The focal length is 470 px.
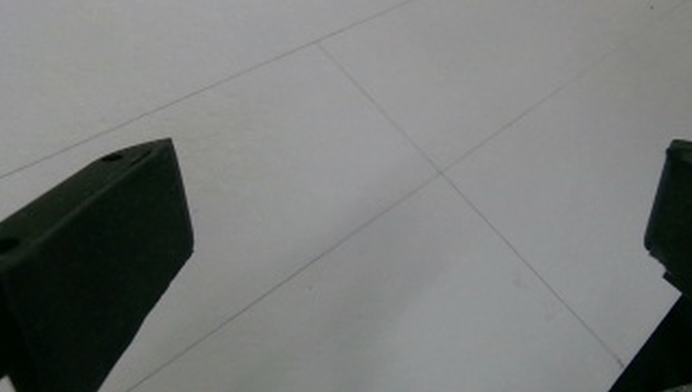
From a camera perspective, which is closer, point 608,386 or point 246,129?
point 608,386

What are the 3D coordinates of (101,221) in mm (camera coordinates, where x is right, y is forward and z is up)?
(-35, 70, -4)

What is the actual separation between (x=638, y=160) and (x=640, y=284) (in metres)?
0.070

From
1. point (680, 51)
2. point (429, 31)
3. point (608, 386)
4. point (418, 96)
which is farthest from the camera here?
point (680, 51)

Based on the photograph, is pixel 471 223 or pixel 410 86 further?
pixel 410 86

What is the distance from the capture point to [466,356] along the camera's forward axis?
0.171 m

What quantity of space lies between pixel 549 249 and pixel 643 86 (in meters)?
0.134

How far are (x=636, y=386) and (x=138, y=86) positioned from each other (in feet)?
0.798

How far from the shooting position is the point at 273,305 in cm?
17.1

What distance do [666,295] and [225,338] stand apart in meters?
0.184

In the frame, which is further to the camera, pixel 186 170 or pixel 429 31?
pixel 429 31

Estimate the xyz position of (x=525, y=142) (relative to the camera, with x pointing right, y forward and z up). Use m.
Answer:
(0.088, 0.226, 0.026)

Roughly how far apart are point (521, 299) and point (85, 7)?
0.768 feet

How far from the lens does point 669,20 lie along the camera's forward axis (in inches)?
11.52

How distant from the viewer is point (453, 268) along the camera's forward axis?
188 millimetres

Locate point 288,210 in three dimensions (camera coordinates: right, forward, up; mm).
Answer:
(-23, 191, -6)

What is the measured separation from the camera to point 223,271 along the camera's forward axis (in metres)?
0.175

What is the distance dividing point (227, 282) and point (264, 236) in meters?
0.022

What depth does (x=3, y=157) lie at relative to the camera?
18.7 centimetres

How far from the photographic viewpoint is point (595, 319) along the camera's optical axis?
0.185 meters

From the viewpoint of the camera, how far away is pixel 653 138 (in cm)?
23.9

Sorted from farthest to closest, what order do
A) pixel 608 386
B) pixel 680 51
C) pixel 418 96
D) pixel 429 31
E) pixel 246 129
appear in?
pixel 680 51
pixel 429 31
pixel 418 96
pixel 246 129
pixel 608 386

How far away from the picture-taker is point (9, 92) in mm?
201
